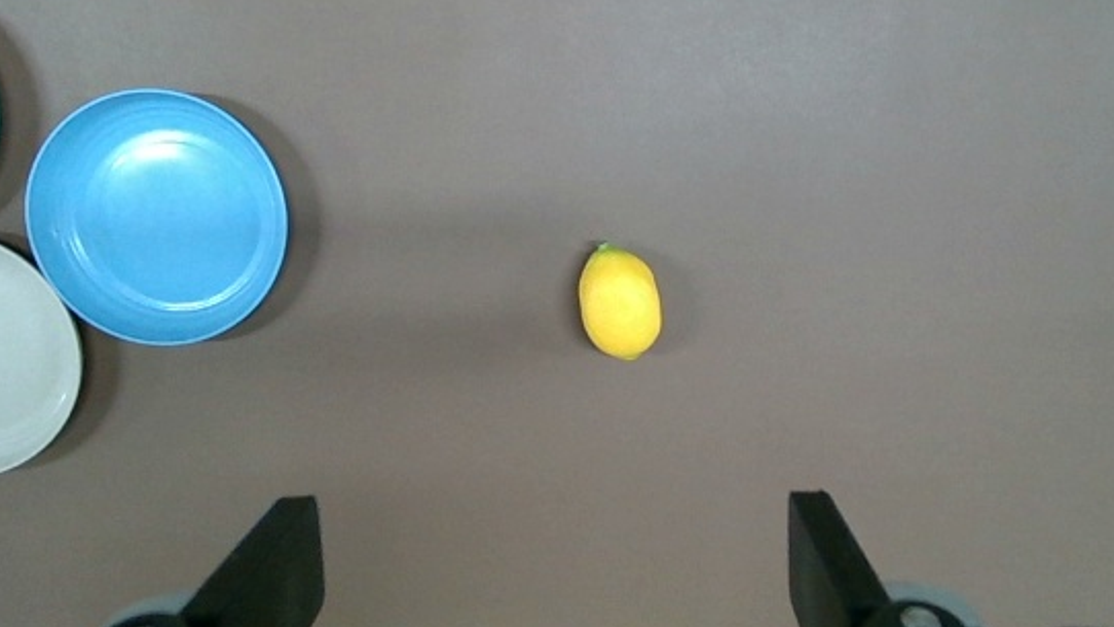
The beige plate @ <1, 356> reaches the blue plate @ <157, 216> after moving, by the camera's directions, 127 mm right, 111 mm up and 4 mm back.
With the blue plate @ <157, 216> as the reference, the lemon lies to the right in the picture.
